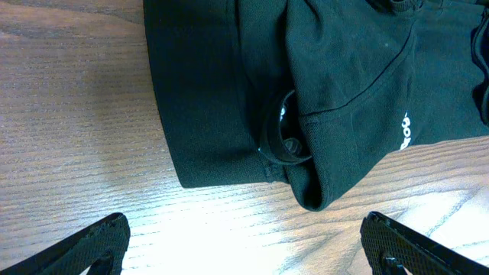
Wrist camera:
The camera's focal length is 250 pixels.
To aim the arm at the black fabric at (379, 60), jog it 11.9 cm to the right and 3.7 cm up.
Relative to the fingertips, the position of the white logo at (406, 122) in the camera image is higher.
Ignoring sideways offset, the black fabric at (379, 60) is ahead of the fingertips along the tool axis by 15.8 cm.
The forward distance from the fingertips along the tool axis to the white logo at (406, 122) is 13.6 cm.
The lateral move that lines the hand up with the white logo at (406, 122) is 14.6 cm to the right.
